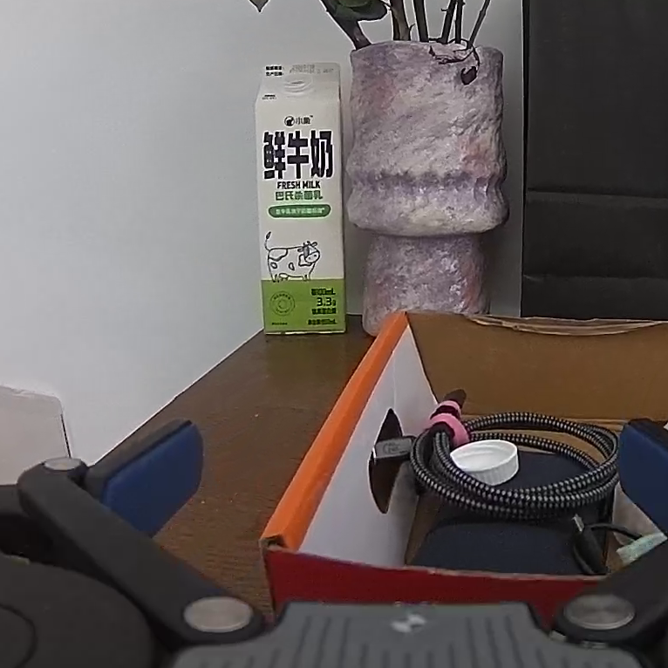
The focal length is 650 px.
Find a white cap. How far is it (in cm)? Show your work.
Location: (484, 459)
Opposite edges: (453, 463), (518, 463)
Size in pixels = 518 − 453 = 65 px
Real size ≈ 2.7 cm
Distance = focal length × real size / size in pixels = 650 × 2.7 / 65 = 27.0 cm
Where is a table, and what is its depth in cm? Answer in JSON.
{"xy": [251, 422], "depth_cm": 38.9}
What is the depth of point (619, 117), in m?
0.469
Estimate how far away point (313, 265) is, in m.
0.548
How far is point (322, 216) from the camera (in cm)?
54.1
